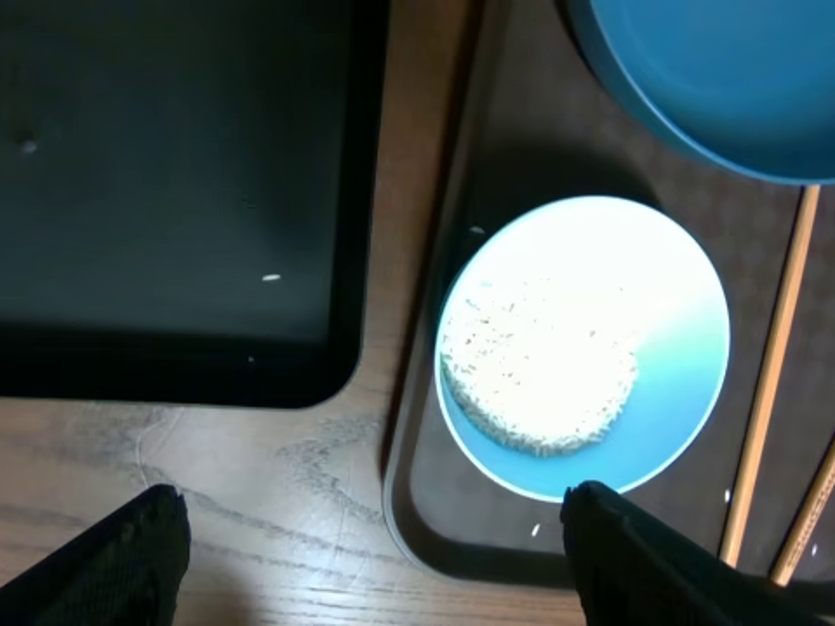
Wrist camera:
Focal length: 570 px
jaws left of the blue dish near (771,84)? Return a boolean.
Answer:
true
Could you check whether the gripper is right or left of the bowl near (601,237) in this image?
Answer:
left
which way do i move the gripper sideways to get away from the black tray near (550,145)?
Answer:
left
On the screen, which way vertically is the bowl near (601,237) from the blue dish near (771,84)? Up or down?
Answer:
down
